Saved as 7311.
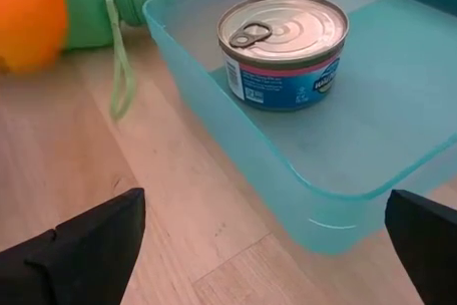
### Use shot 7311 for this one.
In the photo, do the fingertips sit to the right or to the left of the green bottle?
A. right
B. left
A

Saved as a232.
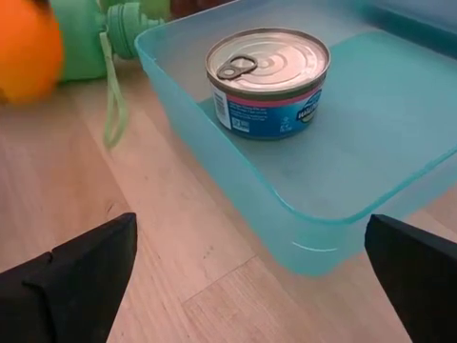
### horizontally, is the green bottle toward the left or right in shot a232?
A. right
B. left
B

